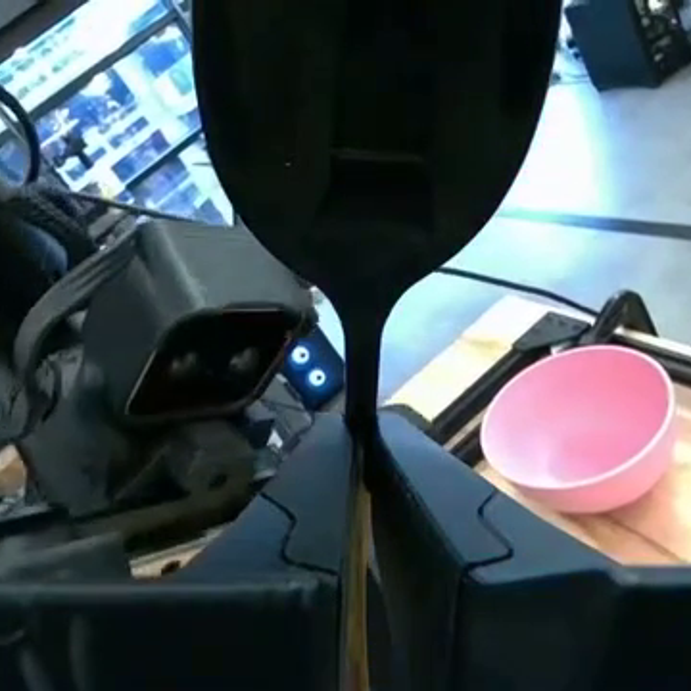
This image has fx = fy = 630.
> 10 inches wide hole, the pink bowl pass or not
Yes.
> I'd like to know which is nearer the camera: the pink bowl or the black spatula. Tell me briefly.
the black spatula
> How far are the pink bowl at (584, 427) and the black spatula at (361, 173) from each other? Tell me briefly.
~20.0 inches
